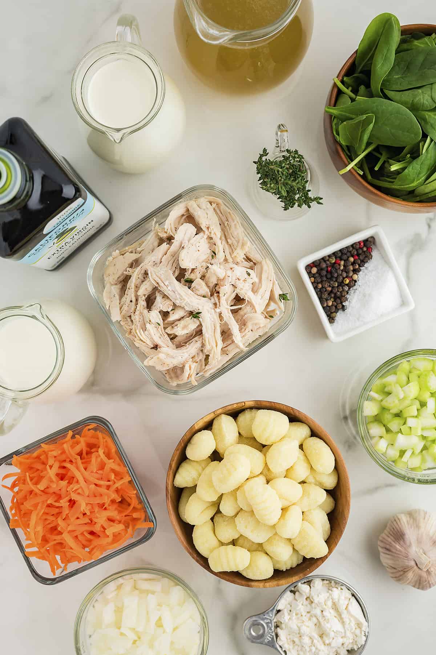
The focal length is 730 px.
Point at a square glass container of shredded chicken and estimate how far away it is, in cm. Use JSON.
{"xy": [192, 289], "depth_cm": 53.2}
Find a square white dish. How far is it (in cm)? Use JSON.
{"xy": [387, 258], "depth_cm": 61.2}
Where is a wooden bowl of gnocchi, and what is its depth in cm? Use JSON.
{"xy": [258, 493], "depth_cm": 53.1}
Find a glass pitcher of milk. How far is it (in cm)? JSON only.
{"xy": [128, 103], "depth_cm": 52.0}
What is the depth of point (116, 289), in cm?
54.8
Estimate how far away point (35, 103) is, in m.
0.618
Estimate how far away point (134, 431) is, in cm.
62.2
